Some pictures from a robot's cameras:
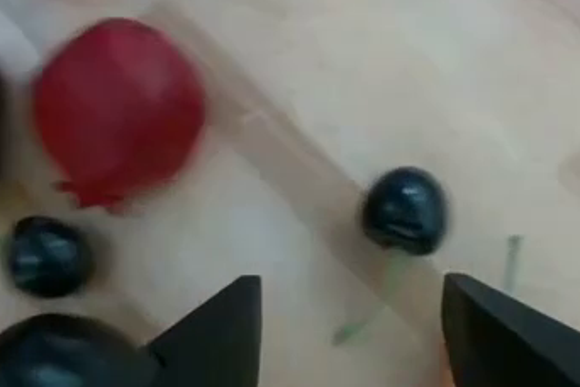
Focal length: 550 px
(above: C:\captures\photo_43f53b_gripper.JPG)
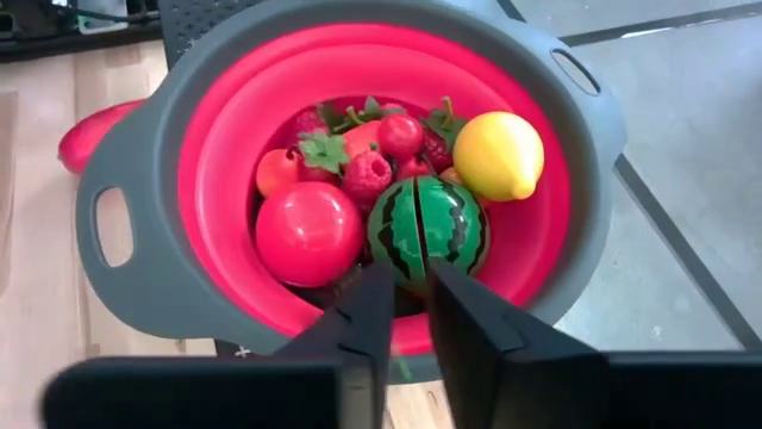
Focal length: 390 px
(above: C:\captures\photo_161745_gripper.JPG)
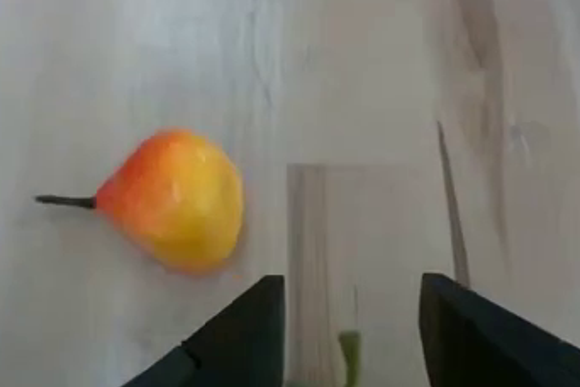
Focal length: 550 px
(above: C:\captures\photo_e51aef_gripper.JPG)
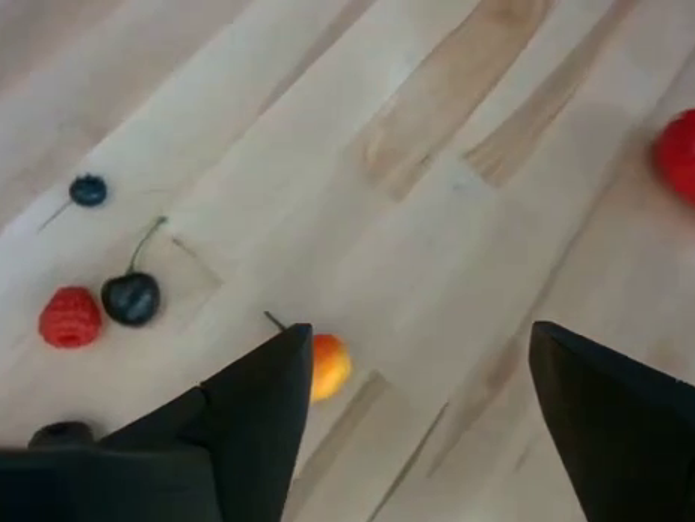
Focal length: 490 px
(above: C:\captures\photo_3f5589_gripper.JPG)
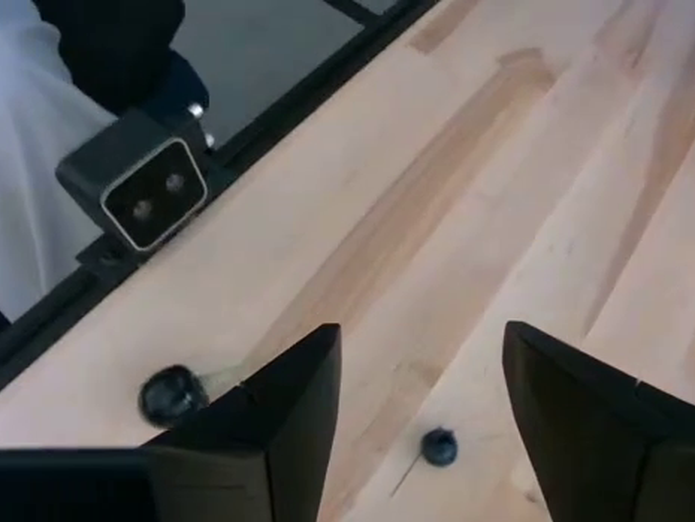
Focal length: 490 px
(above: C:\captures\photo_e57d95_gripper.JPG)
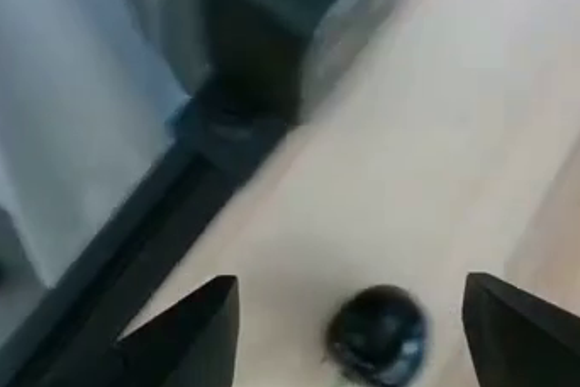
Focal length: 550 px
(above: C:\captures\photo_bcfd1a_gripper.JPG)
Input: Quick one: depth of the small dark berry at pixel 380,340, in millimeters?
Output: ~133 mm
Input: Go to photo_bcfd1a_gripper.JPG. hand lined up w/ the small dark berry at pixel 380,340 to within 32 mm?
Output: yes
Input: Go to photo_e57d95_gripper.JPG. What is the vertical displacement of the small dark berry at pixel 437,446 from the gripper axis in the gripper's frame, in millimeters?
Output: down by 82 mm
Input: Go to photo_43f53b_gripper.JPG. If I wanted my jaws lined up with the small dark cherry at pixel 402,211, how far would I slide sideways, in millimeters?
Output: right by 14 mm
